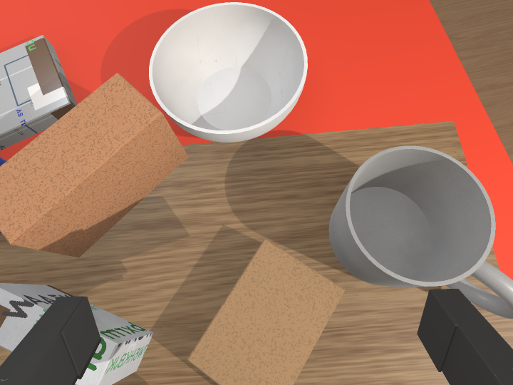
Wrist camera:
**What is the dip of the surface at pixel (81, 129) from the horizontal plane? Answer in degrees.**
About 0°

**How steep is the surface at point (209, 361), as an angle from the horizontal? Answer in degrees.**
About 0°

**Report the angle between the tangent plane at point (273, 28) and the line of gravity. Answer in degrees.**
About 12°

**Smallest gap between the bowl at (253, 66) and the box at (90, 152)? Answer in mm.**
About 5 mm

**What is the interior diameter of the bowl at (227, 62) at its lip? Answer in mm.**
About 103 mm

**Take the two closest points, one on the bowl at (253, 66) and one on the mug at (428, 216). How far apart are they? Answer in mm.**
About 60 mm

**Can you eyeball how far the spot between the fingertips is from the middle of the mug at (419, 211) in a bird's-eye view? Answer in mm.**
About 92 mm

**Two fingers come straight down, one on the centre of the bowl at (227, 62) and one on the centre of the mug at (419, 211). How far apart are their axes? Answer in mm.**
About 150 mm

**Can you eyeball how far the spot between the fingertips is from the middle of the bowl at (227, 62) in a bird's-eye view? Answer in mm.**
About 158 mm

